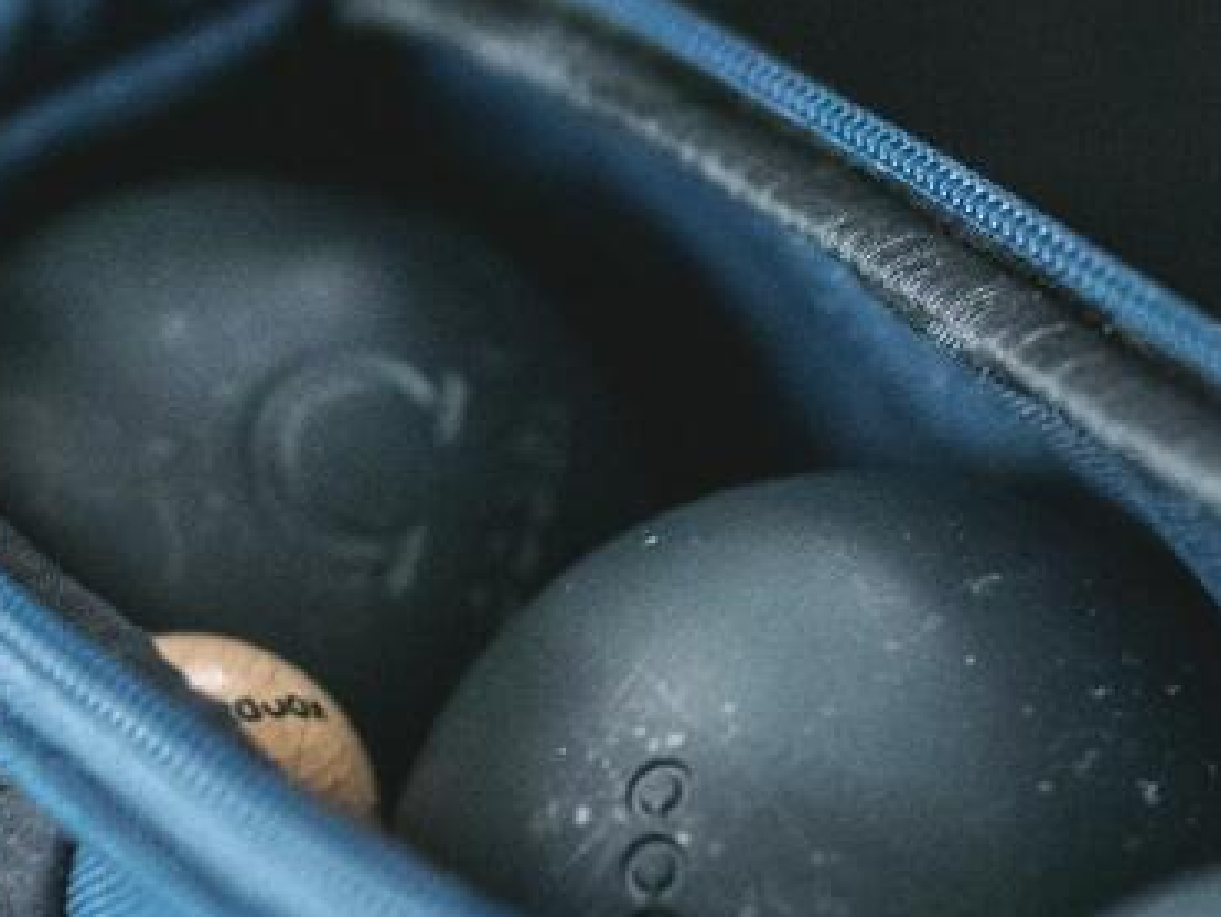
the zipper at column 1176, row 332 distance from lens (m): 0.45
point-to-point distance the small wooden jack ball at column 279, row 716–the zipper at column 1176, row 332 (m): 0.09
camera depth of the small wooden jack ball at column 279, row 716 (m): 0.49
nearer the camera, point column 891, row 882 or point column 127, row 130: point column 891, row 882
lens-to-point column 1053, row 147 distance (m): 0.57
